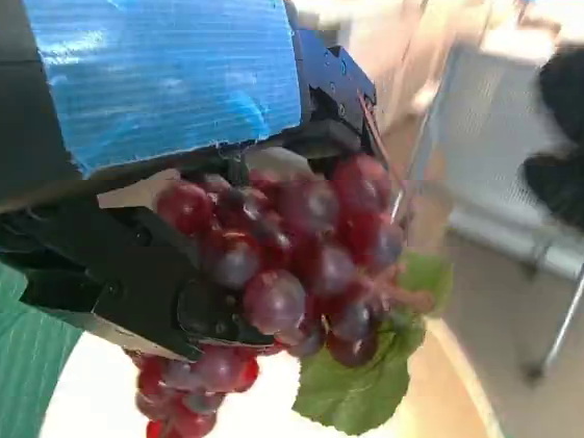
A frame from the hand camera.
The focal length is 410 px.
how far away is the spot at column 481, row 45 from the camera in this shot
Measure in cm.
81.8 cm
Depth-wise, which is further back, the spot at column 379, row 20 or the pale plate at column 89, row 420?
the spot at column 379, row 20
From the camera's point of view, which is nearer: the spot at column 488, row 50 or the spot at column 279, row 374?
the spot at column 279, row 374
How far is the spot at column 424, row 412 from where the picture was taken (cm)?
25.6 cm
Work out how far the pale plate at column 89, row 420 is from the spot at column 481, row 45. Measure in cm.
90.6 cm
